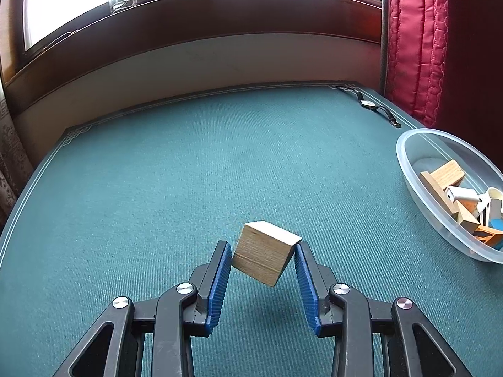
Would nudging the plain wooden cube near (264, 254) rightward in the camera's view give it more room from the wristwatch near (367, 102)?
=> no
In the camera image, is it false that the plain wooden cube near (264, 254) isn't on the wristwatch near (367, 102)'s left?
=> yes
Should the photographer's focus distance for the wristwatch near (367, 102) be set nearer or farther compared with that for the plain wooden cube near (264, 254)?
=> farther
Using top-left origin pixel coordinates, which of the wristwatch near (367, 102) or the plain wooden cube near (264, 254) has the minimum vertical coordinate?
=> the wristwatch
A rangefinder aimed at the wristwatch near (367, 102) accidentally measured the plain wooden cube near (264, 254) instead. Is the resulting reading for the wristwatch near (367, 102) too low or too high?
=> too low
